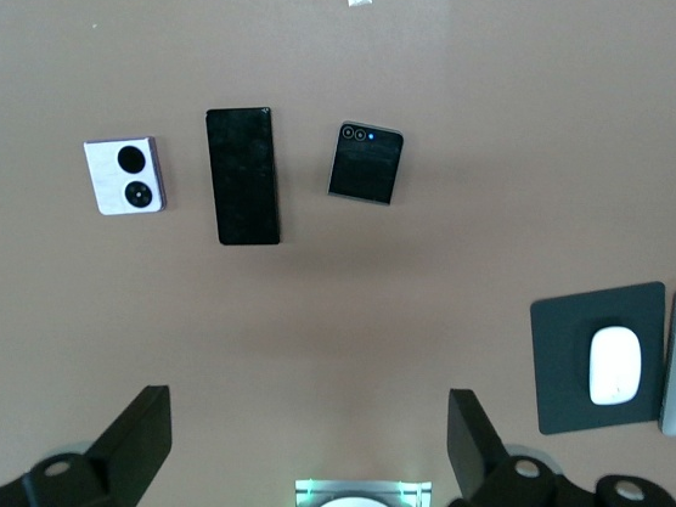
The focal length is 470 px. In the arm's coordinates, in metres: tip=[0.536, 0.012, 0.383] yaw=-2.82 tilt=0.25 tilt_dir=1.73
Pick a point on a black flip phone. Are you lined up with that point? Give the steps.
Black flip phone: pixel (237, 133)
Going straight down, the gripper lands at: (344, 164)
Offset right in the image: about -0.115 m
Offset up in the image: about 0.037 m
Image right, in the arm's axes = (cos(yaw), sin(yaw)) = (cos(-2.82), sin(-2.82)) = (-0.949, -0.316)
Image up, in the arm's axes = (-sin(yaw), cos(yaw)) = (0.316, -0.949)
Move = offset right * image right + offset up * image up = -0.115 * (-0.949, -0.316) + 0.037 * (0.316, -0.949) = (0.121, 0.001) m
Goal = tip + move = (0.536, 0.012) + (0.121, 0.001) = (0.657, 0.013) m
Distance to move = sqrt(0.121^2 + 0.001^2) = 0.121 m
Lined up (within 0.02 m)? 0.121 >= 0.02, so no
